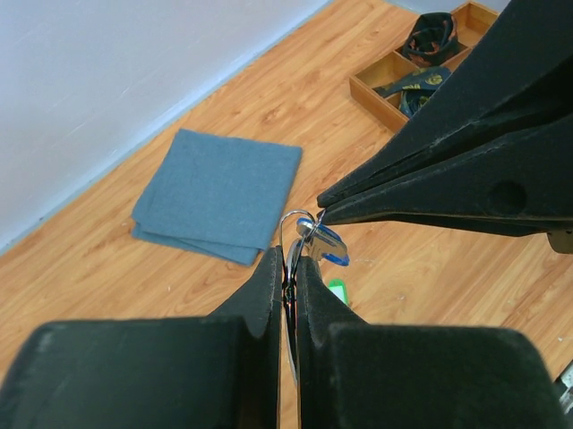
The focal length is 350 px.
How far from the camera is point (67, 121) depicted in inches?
23.46

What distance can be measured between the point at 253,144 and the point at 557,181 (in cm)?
55.0

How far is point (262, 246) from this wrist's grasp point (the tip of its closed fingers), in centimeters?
35.2

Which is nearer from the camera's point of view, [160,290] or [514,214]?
[514,214]

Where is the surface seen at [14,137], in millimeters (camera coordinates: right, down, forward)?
(-449, -131, 560)

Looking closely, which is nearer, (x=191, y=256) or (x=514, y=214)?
(x=514, y=214)

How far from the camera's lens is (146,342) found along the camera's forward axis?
32 mm

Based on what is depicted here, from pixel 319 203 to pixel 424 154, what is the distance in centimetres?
5.2

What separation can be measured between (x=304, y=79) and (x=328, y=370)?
0.693 m

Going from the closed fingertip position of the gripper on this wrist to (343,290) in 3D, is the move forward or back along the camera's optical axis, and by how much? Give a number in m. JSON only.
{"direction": "forward", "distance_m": 0.308}

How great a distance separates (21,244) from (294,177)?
0.516 meters

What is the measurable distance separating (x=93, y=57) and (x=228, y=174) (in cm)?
29.1

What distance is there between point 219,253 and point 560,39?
48.8 cm

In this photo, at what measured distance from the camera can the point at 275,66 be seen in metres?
0.707

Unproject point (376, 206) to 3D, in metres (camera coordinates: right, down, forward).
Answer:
(0.027, -0.004, 0.114)

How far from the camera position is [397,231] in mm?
484

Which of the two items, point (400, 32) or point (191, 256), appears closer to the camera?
point (191, 256)

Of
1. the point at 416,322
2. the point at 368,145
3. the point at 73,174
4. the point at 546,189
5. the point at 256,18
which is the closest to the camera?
the point at 546,189

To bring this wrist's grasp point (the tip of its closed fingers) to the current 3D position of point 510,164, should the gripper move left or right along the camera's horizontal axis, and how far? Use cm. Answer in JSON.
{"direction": "right", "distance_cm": 4.8}

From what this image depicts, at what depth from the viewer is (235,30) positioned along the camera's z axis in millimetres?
692

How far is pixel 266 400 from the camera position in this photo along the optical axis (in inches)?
2.41

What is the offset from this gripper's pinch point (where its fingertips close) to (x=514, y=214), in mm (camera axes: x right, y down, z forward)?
(51, -19, -71)

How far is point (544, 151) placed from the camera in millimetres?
67

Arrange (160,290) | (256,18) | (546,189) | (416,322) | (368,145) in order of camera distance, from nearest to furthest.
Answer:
(546,189)
(416,322)
(160,290)
(368,145)
(256,18)

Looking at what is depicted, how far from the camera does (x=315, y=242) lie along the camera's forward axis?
147mm

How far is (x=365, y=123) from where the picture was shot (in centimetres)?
58.6

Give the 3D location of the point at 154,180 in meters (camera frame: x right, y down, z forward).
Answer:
(-0.235, -0.063, 0.594)
